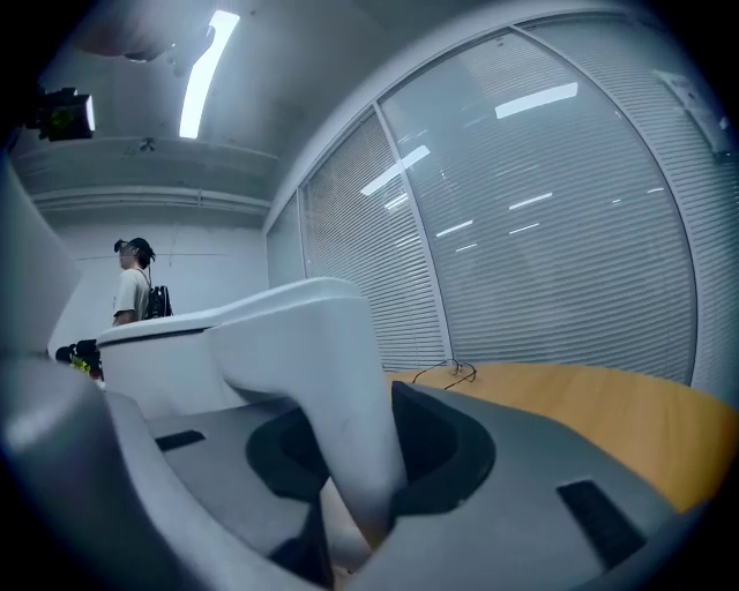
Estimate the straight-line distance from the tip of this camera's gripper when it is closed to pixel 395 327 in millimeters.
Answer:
797

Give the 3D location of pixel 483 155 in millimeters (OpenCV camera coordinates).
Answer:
(462, -585, 526)

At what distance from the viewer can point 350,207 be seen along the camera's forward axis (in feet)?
3.489

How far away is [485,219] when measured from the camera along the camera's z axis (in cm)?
56.9

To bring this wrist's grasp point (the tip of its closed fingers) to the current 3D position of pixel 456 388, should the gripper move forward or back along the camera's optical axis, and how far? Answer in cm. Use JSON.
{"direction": "forward", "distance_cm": 29.7}

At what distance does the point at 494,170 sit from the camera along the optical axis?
51.0 centimetres

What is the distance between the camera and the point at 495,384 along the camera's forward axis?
0.360 metres

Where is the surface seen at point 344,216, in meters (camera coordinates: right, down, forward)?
(-0.176, -0.545, 1.107)

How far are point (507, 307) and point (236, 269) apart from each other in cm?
283.3

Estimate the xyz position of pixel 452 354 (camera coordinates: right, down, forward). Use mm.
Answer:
(348, 248, 690)

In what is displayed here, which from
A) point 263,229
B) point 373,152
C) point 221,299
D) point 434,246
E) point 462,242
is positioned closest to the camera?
point 462,242

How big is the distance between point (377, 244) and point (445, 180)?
1.522 feet

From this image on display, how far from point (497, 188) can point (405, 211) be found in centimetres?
41.8

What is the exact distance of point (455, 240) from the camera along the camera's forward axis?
0.657m

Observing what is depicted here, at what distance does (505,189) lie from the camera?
0.501 m

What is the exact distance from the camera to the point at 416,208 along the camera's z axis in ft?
2.468

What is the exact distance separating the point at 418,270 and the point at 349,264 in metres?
0.485

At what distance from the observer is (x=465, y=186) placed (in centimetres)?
59.8

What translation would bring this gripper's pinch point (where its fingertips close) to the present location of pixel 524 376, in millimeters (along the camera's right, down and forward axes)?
(408, 155, 237)

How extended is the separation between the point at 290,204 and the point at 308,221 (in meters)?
0.559

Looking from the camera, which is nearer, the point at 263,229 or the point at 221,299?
the point at 221,299

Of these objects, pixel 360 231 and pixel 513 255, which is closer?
pixel 513 255

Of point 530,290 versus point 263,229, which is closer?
point 530,290

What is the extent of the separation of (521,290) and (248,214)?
10.859 ft

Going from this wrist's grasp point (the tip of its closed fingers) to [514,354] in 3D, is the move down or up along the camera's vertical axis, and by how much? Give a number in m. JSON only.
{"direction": "down", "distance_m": 0.162}

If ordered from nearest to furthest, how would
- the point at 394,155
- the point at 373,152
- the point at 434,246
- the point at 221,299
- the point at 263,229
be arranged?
the point at 434,246 < the point at 394,155 < the point at 373,152 < the point at 221,299 < the point at 263,229

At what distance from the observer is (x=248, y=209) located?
2.037 m
